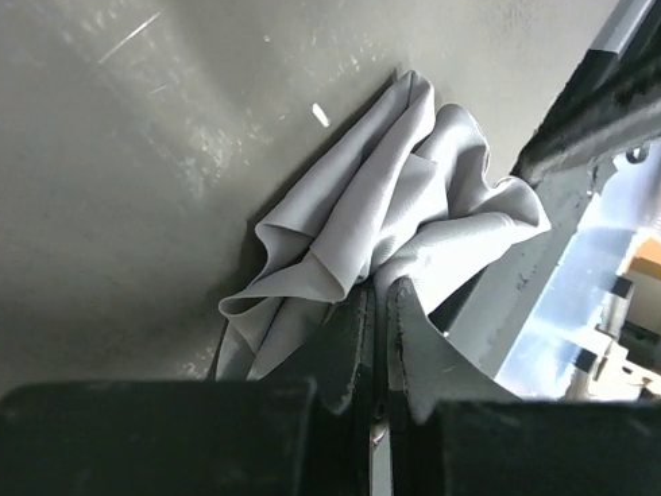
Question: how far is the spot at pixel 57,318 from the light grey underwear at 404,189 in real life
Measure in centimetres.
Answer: Best guess: 8.0cm.

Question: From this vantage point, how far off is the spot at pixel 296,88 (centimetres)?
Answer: About 11.1cm.

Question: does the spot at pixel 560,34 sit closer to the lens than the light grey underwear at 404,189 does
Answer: Nope.

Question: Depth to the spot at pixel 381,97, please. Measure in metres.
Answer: I'd say 0.135m.

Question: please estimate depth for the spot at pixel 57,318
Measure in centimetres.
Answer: Somewhere near 9.2cm.

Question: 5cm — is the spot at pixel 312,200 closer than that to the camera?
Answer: Nope.

